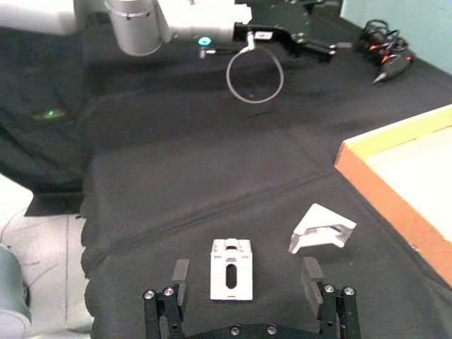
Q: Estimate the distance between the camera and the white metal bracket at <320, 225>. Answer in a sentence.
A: The camera is separated from the white metal bracket at <320, 225> by 0.241 meters.
